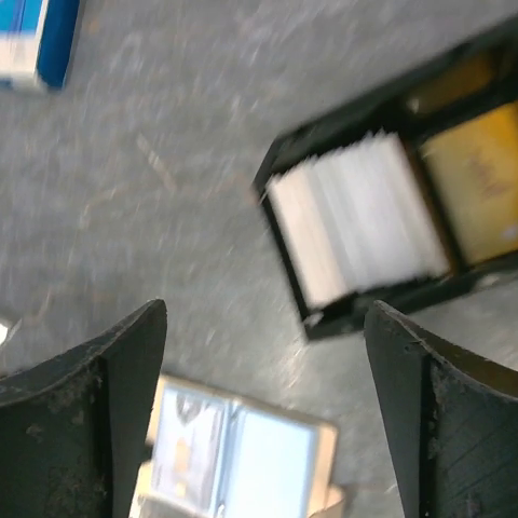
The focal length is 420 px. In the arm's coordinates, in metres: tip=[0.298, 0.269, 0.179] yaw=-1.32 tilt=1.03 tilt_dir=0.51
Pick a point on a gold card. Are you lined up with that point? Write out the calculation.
Gold card: at (486, 169)
Where the gripper would land if lowered vertically: (339, 305)
Gap right in the picture: about 0.087 m
Gap up in the picture: about 0.084 m
Picture right, in the arm's axes = (cos(yaw), sin(yaw)) = (cos(-1.32), sin(-1.32)) = (0.248, -0.969)
Picture up, in the arm's axes = (-sin(yaw), cos(yaw)) = (0.969, 0.248)
Move = gap right * picture right + gap up * picture up = 0.087 * (0.248, -0.969) + 0.084 * (0.969, 0.248) = (0.103, -0.063) m
New position = tip + move = (0.298, 0.269) + (0.103, -0.063) = (0.401, 0.206) m
Length of the move = sqrt(0.103^2 + (-0.063)^2) = 0.121 m
Lined up (within 0.02 m)? 0.121 >= 0.02, so no
